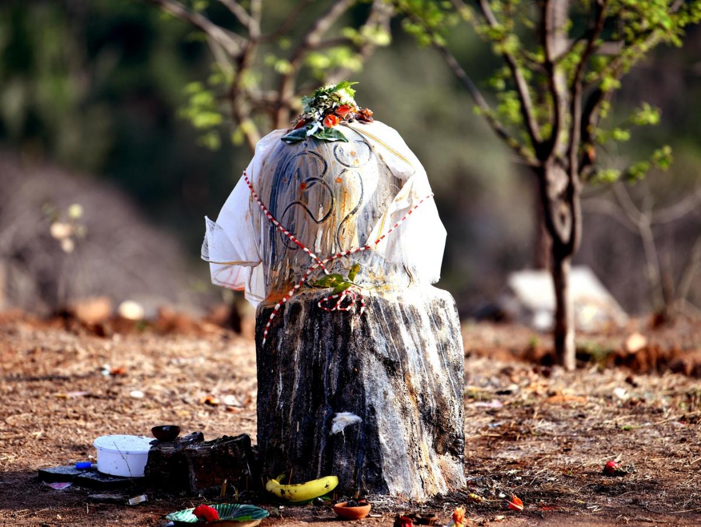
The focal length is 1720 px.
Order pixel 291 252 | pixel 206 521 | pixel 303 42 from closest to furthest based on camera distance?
1. pixel 206 521
2. pixel 291 252
3. pixel 303 42

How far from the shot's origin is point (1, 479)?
30.4ft

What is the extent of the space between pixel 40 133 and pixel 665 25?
30.7 metres

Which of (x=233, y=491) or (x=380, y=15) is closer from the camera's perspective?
(x=233, y=491)

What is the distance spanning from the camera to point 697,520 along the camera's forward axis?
772 centimetres

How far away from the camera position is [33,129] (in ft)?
134

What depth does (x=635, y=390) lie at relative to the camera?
12.9 meters

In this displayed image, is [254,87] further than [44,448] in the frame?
Yes

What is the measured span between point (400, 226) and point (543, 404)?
3.72 m

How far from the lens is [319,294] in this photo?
830 cm

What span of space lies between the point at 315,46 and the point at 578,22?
2218 centimetres

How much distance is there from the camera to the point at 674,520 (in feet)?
25.4

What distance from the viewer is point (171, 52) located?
45156 millimetres

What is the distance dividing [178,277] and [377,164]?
1214 inches

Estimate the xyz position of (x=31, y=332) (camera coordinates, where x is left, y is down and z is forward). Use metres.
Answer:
(3.11, 0.67, 16.75)

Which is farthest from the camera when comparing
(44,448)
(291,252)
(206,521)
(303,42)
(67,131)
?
(67,131)

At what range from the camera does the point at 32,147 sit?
4112cm

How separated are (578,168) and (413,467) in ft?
23.1

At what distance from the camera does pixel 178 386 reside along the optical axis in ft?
42.4

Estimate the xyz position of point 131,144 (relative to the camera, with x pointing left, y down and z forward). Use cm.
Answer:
(568, -309, 4450)

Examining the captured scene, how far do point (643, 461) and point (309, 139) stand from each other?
2.64 meters

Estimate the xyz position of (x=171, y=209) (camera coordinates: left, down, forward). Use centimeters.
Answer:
(464, -139, 4450)

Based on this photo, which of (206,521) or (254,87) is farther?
(254,87)
